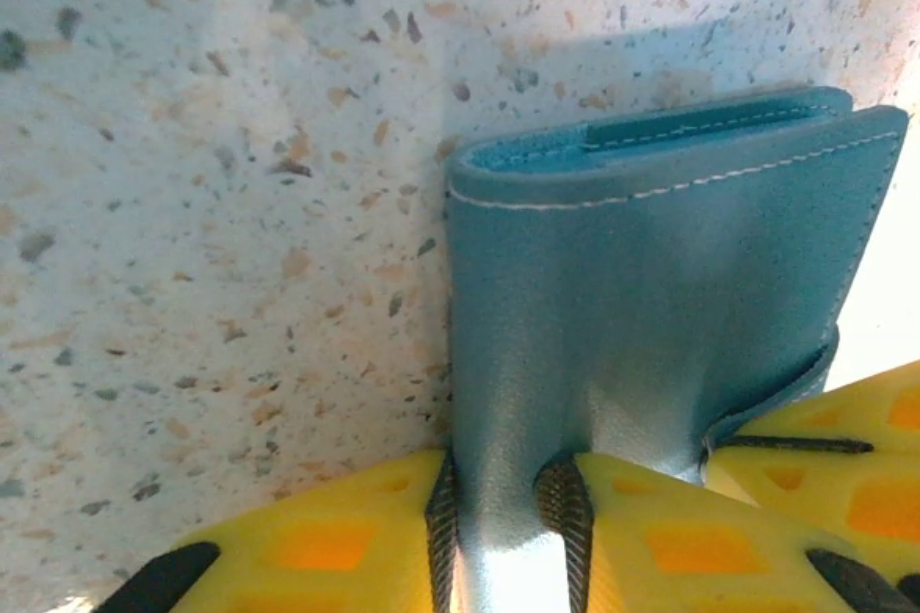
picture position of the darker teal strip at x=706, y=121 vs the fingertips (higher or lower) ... higher
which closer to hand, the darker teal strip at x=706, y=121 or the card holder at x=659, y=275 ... card holder
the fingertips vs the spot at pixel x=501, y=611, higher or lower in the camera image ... higher
